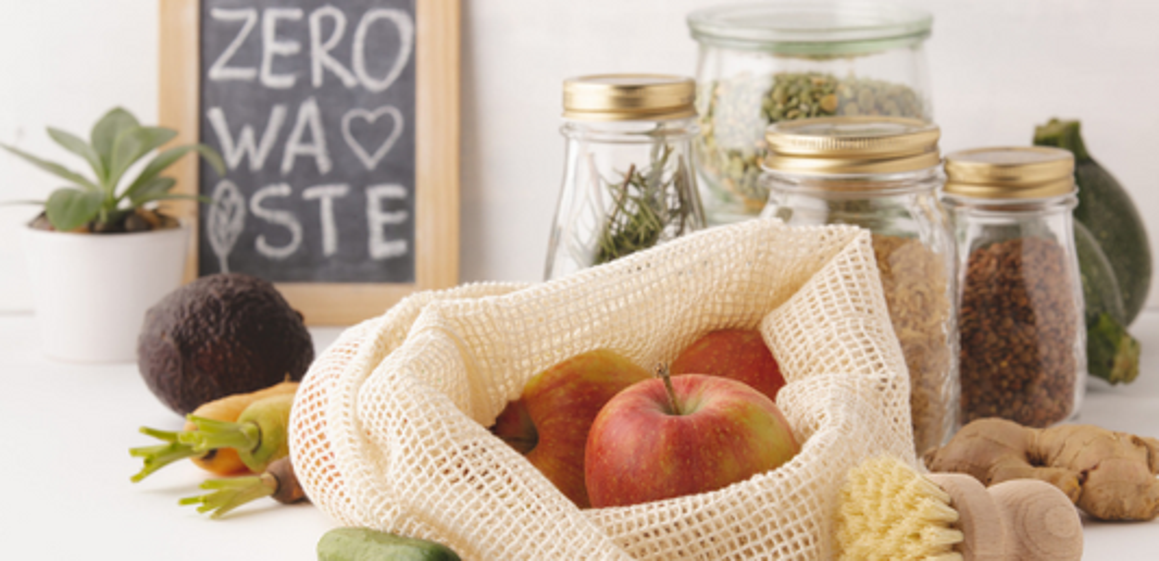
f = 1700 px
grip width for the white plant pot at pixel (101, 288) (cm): 8.1
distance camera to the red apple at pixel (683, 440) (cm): 62.2
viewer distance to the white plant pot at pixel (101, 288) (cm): 96.8
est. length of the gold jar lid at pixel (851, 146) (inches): 2.9
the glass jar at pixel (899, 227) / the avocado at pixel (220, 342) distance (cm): 33.1
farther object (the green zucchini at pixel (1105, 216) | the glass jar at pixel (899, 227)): green zucchini
